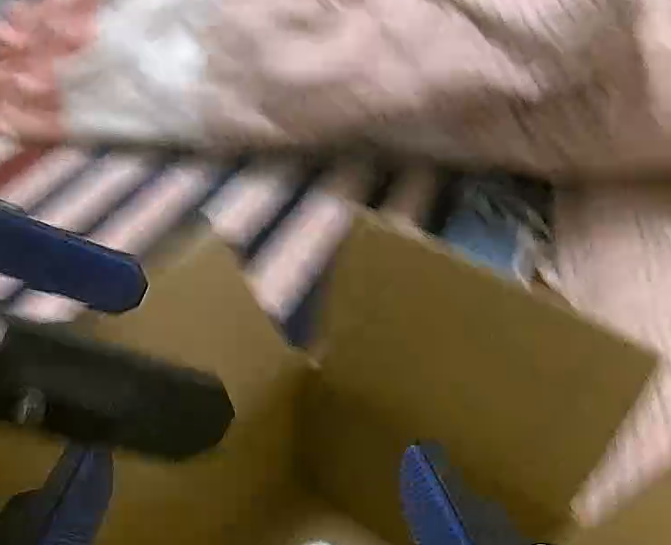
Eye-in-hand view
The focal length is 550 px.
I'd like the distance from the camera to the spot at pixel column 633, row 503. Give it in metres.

Maybe 0.150 m.

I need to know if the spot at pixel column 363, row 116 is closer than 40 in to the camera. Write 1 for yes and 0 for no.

1

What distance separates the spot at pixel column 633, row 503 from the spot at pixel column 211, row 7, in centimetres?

It comes to 55.4 cm.

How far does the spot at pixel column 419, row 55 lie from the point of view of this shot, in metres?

Approximately 0.437 m.

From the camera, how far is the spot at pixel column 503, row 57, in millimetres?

It's 410 mm away.

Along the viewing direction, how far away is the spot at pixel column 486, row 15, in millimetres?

Roughly 413 mm from the viewpoint.

